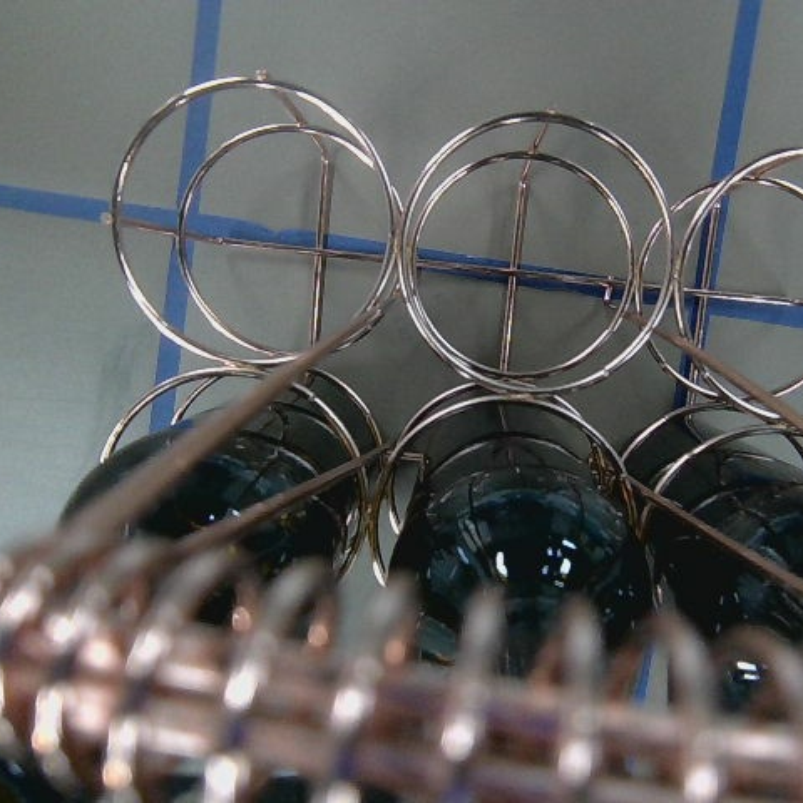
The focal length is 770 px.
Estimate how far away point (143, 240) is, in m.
0.344
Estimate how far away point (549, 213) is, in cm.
34.7
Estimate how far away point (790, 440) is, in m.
0.352
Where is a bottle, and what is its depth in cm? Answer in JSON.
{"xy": [509, 511], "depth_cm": 19.1}
